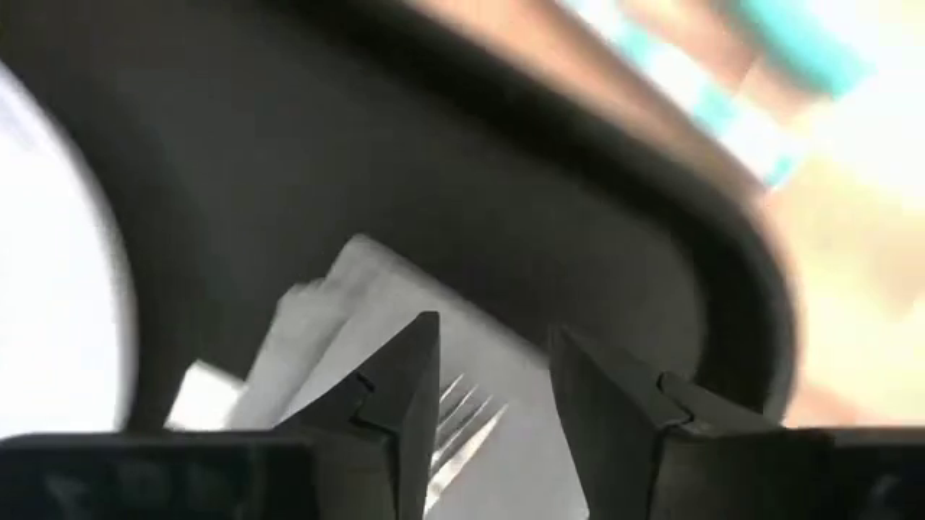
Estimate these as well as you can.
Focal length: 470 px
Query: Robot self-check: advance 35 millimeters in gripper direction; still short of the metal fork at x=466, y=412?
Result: yes
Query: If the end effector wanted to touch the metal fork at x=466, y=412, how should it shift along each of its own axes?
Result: left: 8 millimeters, down: 59 millimeters, forward: 48 millimeters
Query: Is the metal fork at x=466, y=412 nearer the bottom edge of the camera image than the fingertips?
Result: yes
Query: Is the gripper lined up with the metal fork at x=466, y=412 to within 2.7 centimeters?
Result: no
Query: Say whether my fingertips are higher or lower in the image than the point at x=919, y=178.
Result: lower
